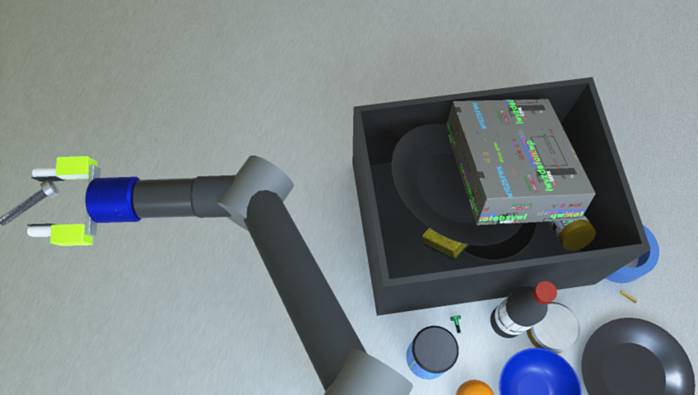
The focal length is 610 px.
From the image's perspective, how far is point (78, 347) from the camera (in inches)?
42.06

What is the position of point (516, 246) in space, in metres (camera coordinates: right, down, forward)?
(0.301, 0.088, 1.107)

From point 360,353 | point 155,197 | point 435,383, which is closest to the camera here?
point 360,353

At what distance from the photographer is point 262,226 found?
68.6 cm

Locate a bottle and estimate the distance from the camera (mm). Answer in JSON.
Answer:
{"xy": [522, 309], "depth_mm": 932}

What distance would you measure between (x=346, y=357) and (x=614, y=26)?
107.9 centimetres

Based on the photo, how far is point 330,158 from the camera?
1204 mm

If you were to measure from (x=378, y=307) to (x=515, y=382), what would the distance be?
0.268 m

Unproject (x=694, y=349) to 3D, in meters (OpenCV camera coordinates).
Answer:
(0.601, 0.264, 1.071)

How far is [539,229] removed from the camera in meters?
1.148

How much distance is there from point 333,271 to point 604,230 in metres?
0.470

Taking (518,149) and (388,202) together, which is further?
(388,202)

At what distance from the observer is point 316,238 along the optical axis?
3.751 feet

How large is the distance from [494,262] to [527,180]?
0.277 m

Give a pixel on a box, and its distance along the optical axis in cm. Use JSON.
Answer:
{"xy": [517, 162], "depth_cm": 91.0}

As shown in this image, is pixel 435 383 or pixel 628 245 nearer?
pixel 628 245

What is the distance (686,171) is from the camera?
1196 millimetres

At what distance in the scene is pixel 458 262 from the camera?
1124mm

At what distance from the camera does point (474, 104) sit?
0.988 m
